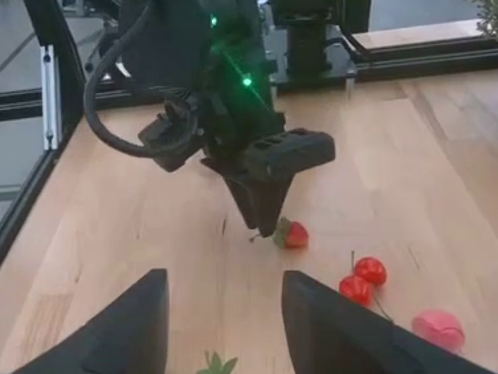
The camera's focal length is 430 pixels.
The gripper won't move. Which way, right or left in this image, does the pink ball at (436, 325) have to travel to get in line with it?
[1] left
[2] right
1

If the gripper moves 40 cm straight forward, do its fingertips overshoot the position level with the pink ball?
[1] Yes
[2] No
1

